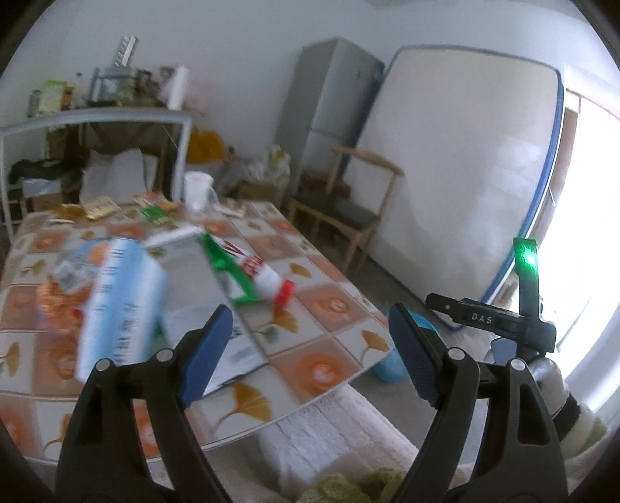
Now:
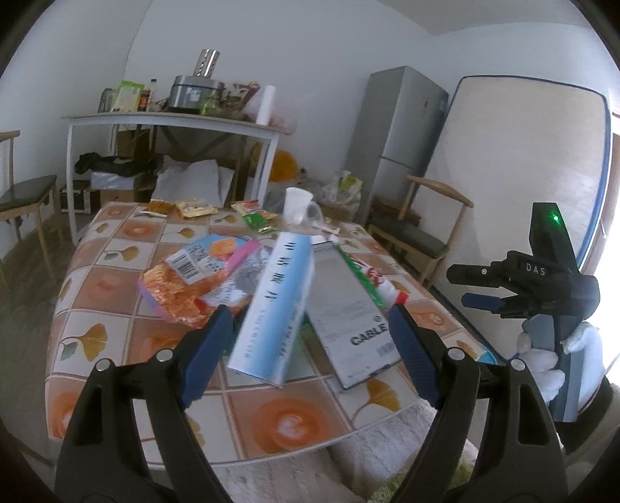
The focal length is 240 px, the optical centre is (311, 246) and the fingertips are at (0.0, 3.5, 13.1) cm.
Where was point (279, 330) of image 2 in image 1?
[107, 342]
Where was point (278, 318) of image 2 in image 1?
[106, 330]
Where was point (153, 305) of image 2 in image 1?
[43, 319]
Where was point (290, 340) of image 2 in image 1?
[129, 349]
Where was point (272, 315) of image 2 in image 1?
[101, 327]
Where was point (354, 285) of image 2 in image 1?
[210, 283]
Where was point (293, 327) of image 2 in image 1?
[133, 336]
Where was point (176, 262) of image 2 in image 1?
[60, 275]
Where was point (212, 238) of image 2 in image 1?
[92, 244]
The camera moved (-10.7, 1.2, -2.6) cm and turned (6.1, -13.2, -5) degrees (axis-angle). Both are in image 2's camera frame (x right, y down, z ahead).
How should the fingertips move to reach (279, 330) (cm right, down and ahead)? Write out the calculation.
Match in image 1: (107, 342)
Lens distortion: too large to triangulate
Estimated depth ≈ 17.0 cm
Right of the camera ≈ -2.4 cm
Down from the camera ≈ 6.3 cm
From the fingertips = (right, down, depth) − fingertips = (-2.4, 6.3, 17.0) − (0.0, 3.5, 13.1) = (-2.4, 2.8, 3.9) cm
Between the fingers? no
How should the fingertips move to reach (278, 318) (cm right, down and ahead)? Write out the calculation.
Match in image 1: (106, 330)
Lens distortion: too large to triangulate
Estimated depth ≈ 17.4 cm
Right of the camera ≈ -2.5 cm
Down from the camera ≈ 5.5 cm
From the fingertips = (right, down, depth) − fingertips = (-2.5, 5.5, 17.4) − (0.0, 3.5, 13.1) = (-2.5, 2.0, 4.3) cm
Between the fingers? no
